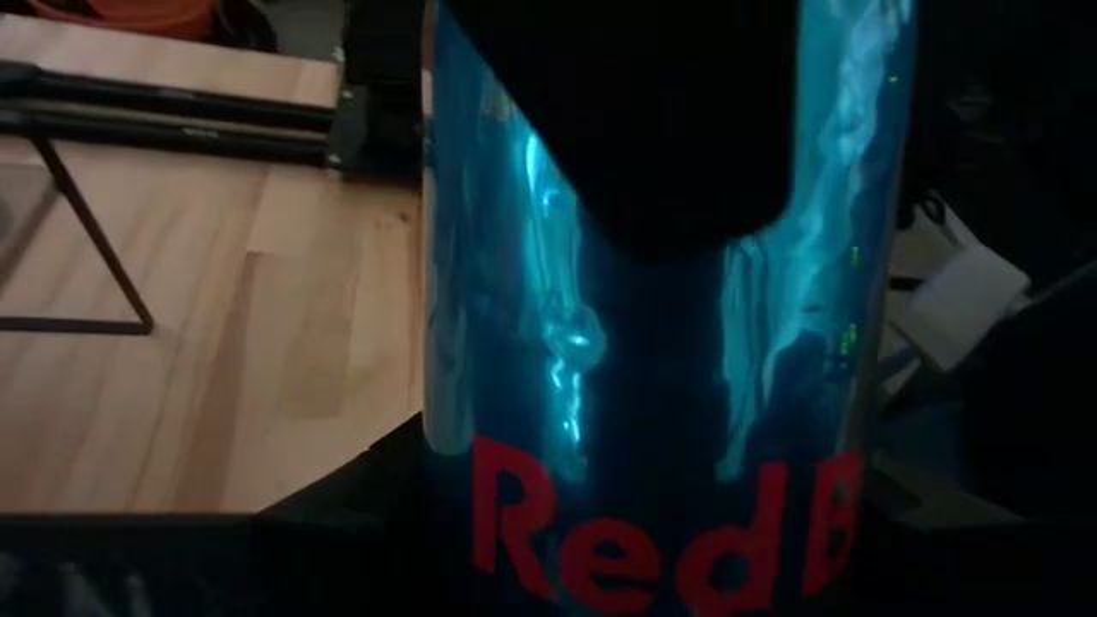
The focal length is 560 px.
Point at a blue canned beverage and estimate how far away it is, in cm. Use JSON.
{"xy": [648, 395], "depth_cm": 5.3}
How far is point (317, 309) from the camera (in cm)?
44.6
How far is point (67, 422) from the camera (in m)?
0.35
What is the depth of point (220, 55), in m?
0.61
